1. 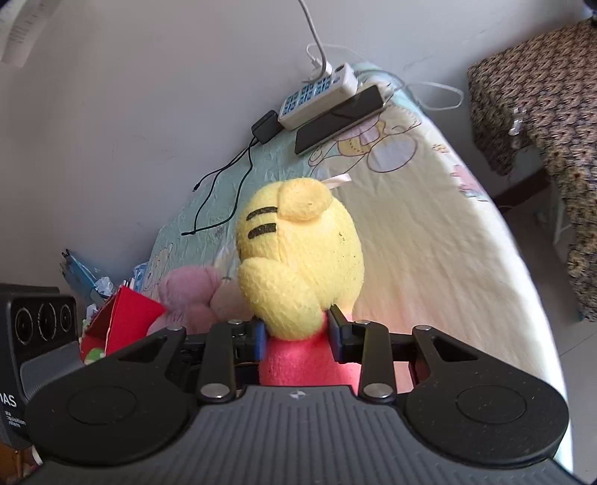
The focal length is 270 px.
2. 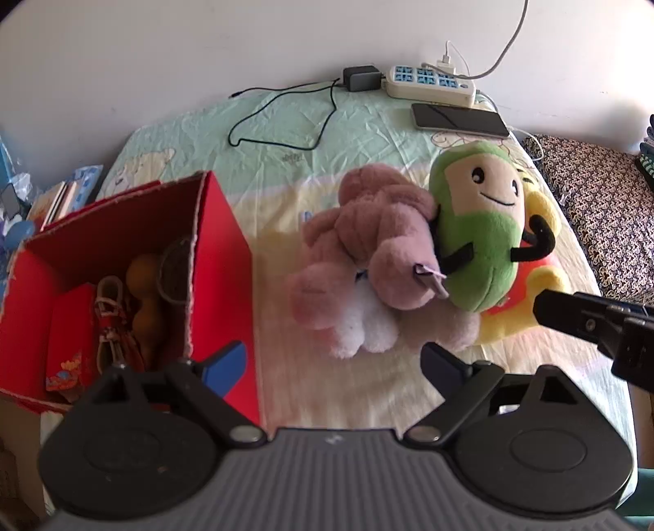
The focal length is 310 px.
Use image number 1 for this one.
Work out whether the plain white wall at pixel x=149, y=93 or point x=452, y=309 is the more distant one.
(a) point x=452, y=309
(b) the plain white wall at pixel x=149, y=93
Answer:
(b) the plain white wall at pixel x=149, y=93
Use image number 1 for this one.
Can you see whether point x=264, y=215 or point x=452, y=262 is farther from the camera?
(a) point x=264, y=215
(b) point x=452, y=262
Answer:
(b) point x=452, y=262
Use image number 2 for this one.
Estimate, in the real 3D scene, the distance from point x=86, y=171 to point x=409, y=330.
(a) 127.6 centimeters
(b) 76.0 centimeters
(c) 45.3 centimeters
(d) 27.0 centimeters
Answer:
(b) 76.0 centimeters
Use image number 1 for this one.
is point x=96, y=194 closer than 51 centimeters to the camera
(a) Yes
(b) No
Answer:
(b) No
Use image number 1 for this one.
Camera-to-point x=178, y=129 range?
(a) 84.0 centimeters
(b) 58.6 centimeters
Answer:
(b) 58.6 centimeters
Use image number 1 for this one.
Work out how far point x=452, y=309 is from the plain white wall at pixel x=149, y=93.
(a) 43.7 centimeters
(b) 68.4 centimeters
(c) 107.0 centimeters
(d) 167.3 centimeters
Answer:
(b) 68.4 centimeters
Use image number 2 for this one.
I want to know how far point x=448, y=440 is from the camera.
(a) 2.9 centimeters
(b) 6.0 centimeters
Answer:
(b) 6.0 centimeters
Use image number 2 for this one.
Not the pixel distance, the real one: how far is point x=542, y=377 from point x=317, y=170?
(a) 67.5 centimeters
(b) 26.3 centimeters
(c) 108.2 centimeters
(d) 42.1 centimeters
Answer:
(d) 42.1 centimeters
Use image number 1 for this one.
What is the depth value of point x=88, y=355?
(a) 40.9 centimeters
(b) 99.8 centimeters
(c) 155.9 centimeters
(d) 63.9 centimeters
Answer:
(a) 40.9 centimeters
